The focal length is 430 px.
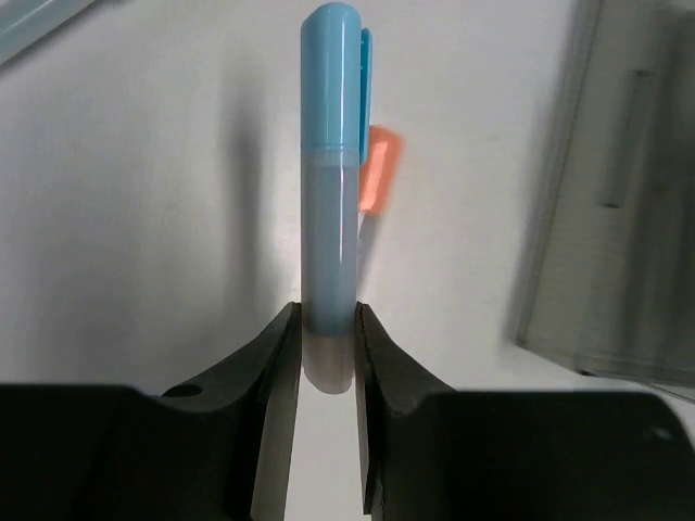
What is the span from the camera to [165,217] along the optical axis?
0.669ft

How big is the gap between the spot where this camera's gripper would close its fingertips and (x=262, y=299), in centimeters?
7.9

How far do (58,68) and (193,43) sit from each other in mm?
60

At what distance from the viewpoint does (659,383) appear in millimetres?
290

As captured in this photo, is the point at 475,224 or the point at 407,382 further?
the point at 475,224

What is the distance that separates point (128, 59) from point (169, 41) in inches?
0.81

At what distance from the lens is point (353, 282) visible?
142 millimetres

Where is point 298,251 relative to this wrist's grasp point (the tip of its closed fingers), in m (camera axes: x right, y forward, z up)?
(-0.020, 0.073, 0.025)

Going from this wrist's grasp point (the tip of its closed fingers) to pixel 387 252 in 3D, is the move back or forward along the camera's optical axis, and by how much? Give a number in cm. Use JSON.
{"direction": "forward", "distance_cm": 8.7}

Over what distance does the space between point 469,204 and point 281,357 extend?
0.589 feet

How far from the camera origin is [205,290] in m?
0.21

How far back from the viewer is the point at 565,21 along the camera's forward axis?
0.855 ft

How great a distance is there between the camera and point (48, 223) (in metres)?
0.19

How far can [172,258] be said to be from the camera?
206 millimetres

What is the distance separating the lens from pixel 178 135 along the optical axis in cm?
20.3

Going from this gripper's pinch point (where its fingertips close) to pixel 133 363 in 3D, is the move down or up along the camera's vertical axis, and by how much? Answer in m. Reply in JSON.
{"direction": "down", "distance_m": 0.030}

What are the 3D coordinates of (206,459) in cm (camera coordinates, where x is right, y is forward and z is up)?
(-1.8, 5.4, -2.5)

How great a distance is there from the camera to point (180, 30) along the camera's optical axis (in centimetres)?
20.1

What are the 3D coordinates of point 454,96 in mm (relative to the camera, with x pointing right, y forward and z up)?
(61, 243, 98)

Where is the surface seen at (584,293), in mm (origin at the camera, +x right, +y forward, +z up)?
(155, 277, -17)

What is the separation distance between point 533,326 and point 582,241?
0.212ft

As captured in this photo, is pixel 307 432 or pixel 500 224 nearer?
pixel 307 432

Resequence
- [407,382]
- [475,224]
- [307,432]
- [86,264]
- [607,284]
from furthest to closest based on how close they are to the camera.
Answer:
1. [607,284]
2. [475,224]
3. [307,432]
4. [86,264]
5. [407,382]

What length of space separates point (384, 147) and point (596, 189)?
155 mm

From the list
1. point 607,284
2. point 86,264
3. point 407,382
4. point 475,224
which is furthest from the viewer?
point 607,284

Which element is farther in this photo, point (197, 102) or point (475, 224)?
point (475, 224)

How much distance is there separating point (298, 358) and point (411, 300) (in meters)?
0.12
